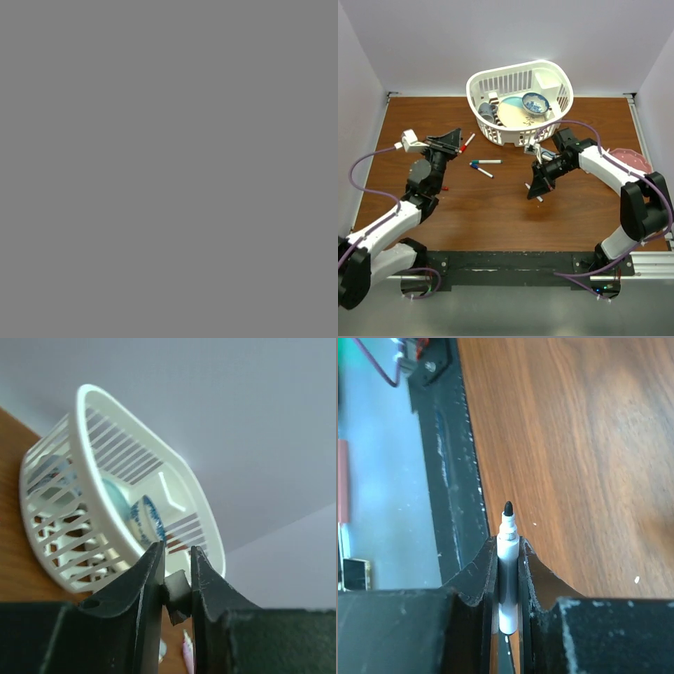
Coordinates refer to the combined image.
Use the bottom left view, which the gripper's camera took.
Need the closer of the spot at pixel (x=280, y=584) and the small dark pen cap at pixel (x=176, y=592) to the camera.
The small dark pen cap at pixel (x=176, y=592)
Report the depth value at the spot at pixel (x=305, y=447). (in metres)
0.669 metres
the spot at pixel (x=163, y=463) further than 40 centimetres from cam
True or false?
True
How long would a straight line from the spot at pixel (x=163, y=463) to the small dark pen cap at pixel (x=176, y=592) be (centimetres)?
55.3 centimetres
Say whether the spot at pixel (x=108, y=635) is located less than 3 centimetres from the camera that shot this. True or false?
False
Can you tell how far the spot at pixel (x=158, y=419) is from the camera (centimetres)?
56.9 centimetres
